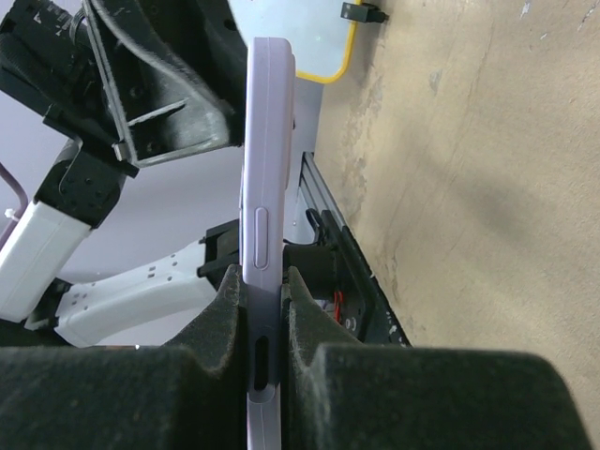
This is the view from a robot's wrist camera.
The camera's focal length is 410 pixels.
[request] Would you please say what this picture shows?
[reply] A dark gripper holds a slim, pale lavender item that looks like a phone or phone case seen edge-on, with robot equipment and a tan surface behind it.
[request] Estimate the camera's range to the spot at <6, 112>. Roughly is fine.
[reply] It's about 60 cm away.
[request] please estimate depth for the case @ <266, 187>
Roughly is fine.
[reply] The camera is 11 cm from the case @ <266, 187>.
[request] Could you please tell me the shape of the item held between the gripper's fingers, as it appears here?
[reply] Long, thin and straight, with rounded corners
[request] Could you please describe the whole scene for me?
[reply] In the foreground, two dark gripper fingers pinch a slim, pale lavender item that looks like a phone or phone case seen from its edge. Black and white robot arm parts fill the left side against a pale background. A worn tan surface covers the right side, and part of a pale panel with a yellow edge shows at the top.
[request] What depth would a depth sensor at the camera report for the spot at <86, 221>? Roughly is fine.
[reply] It's 34 cm away.
